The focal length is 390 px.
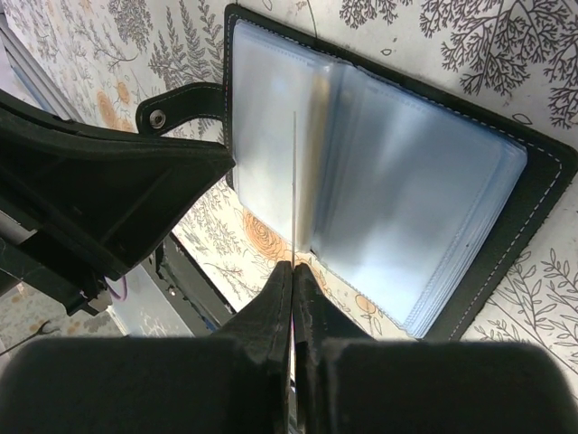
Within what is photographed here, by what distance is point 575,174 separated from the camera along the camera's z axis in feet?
0.353

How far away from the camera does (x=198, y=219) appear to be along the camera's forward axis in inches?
12.20

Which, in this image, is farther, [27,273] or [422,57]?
[27,273]

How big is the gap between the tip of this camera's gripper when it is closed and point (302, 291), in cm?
4.1

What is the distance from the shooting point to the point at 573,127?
0.345 ft

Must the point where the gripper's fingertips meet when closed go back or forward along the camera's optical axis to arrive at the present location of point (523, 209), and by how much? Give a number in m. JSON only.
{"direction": "back", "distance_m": 0.031}

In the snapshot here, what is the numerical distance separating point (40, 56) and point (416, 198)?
1.556 ft

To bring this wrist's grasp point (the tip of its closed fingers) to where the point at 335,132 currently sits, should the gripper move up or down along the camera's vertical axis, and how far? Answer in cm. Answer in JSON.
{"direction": "up", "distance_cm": 5.4}

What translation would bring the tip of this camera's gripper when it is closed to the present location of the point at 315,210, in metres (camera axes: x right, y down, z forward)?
(0.010, -0.023, 0.034)

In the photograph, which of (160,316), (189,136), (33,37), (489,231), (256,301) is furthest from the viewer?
(160,316)

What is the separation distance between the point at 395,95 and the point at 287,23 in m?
0.062

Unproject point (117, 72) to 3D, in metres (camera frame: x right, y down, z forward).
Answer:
(-0.133, -0.112, 0.305)

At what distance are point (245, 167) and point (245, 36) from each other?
6.6 centimetres

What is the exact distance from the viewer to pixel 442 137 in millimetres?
125

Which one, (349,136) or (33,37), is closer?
(349,136)

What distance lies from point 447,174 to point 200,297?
0.982 feet

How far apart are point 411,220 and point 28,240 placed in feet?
0.490

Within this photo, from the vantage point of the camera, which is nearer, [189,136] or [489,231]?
[489,231]

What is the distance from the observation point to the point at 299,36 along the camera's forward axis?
15.9 centimetres

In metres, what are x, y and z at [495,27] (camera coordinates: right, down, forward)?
(0.058, -0.053, 0.109)

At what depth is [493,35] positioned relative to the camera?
110 millimetres

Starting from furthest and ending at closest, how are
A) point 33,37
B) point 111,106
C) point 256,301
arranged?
point 33,37, point 111,106, point 256,301

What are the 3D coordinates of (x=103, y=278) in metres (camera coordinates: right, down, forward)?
(-0.087, 0.029, 0.184)

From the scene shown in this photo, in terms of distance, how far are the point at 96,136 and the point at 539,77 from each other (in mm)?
172

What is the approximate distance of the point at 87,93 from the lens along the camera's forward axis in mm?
378

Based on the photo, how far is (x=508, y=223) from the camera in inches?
4.86

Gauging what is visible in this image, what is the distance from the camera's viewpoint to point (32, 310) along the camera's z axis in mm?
2019
